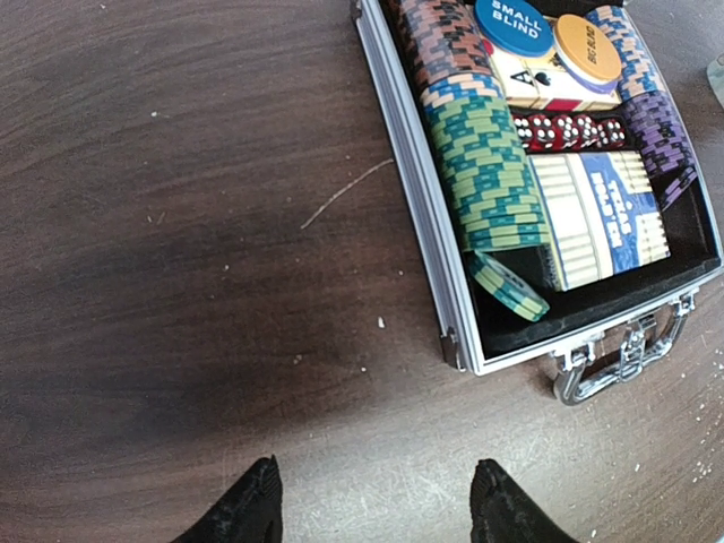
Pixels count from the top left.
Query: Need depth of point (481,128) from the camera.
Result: 13.8 cm
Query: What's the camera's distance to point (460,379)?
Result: 16.9 cm
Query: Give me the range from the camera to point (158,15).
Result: 16.3 cm
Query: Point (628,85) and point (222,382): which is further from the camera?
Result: point (628,85)
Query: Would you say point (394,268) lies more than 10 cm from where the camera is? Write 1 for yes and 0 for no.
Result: 1
